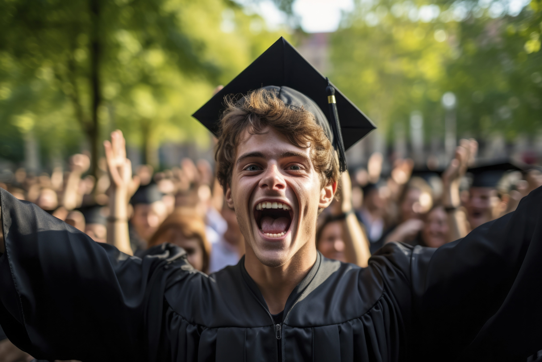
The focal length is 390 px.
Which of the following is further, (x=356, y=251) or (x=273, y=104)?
(x=356, y=251)

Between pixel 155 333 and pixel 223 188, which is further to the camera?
pixel 223 188

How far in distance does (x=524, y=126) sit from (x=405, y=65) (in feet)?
36.5

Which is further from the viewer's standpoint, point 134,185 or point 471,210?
point 471,210

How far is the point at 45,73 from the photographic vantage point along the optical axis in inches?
256

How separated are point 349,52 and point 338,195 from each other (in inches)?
578

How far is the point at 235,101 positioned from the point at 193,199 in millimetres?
3300

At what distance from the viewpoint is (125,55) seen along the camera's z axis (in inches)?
277

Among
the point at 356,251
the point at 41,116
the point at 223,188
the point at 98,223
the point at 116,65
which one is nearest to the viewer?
the point at 223,188

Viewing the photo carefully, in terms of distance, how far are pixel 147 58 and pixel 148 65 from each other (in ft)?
0.99

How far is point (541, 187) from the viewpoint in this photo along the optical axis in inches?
60.5

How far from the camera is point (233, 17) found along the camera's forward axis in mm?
9609

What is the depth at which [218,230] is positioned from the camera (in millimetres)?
5027

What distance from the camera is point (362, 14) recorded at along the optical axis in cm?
1535

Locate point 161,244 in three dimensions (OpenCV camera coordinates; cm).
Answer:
(-59, 34, 212)

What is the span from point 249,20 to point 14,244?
7.04 m

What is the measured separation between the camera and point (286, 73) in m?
2.12

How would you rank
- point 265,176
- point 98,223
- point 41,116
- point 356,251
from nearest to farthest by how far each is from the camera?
point 265,176
point 356,251
point 98,223
point 41,116

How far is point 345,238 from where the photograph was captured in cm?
296

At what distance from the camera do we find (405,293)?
1.77 meters

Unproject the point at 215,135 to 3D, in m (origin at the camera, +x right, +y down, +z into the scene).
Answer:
(-0.32, -0.26, 2.26)

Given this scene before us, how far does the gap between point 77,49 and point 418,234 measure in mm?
5388

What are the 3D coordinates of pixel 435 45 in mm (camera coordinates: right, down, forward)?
(4830, -3965, 11555)
